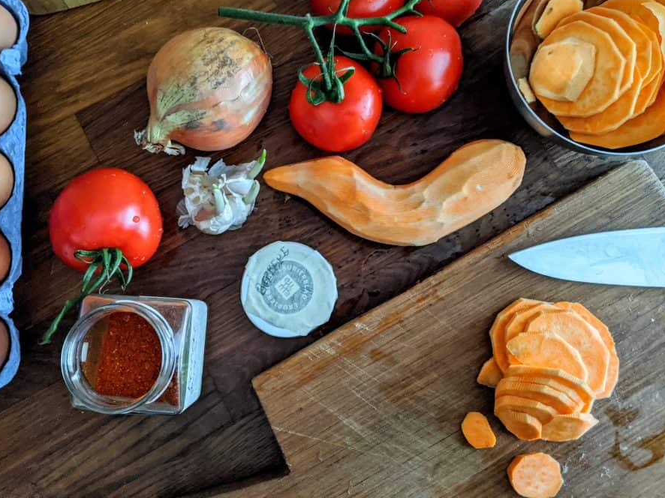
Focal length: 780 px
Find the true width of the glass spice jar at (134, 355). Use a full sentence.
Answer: The estimated width of the glass spice jar at (134, 355) is 67 millimetres.
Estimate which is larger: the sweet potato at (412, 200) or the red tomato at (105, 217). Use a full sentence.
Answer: Out of the sweet potato at (412, 200) and the red tomato at (105, 217), the one that is bigger in person is the sweet potato.
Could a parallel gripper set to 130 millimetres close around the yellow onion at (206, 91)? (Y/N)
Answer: Y
